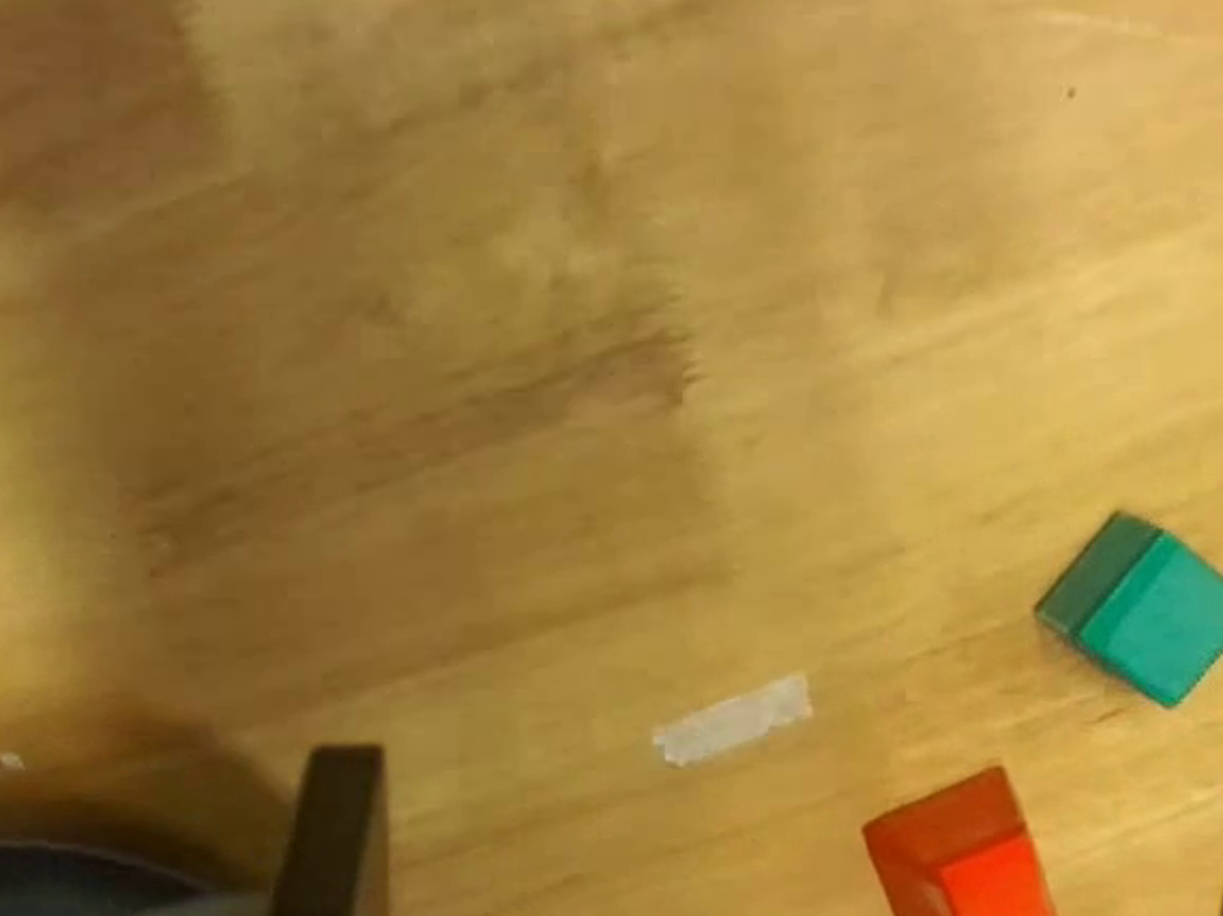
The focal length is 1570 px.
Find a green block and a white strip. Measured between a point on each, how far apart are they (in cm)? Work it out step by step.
Green block: at (1151, 610), depth ≈ 38.2 cm
White strip: at (732, 721), depth ≈ 38.8 cm
Offset in the image plane ≈ 10.4 cm
Depth offset = 38.8 - 38.2 = 0.6 cm
Straight-line distance = √(offset in the image plane² + depth offset²) = √(10.4² + 0.6²) = 10.4 cm
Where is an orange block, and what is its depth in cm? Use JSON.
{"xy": [968, 880], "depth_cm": 38.3}
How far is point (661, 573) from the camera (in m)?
0.374
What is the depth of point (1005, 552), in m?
0.384
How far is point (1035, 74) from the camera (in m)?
0.351
